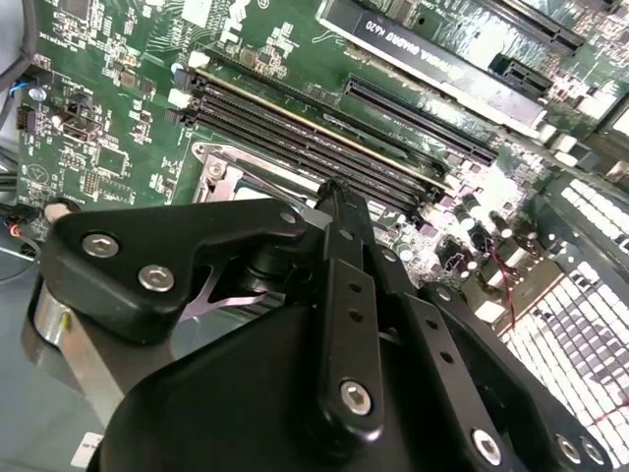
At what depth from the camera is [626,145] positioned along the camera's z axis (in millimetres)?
189

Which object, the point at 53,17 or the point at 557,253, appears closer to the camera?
the point at 53,17

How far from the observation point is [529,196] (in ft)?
0.760

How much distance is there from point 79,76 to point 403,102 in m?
0.170

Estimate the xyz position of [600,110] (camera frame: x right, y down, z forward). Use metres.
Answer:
(0.152, -0.065, 0.203)

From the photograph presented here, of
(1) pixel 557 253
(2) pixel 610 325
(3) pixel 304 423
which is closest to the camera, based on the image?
(3) pixel 304 423

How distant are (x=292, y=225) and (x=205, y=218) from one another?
0.027 meters

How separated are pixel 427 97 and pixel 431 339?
5.91 inches

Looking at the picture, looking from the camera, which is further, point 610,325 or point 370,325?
point 610,325

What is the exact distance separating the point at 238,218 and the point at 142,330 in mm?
41

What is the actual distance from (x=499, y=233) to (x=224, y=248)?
0.669 feet

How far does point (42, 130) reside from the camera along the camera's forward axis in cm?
21.8

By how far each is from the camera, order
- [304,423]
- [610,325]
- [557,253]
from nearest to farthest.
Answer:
[304,423]
[610,325]
[557,253]

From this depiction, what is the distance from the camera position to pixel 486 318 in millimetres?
248

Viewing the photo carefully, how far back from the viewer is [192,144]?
0.220 m

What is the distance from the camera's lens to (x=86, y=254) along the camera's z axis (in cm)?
7.1

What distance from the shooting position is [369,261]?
0.125m

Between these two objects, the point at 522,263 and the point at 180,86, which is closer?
the point at 180,86

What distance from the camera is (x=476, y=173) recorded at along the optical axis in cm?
22.4

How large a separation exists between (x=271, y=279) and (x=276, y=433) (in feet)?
0.176

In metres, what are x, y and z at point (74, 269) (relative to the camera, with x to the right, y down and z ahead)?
(-0.043, 0.007, 0.069)

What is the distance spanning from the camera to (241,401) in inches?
2.52

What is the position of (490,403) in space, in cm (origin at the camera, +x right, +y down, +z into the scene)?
(4.5, 4.3, 9.8)
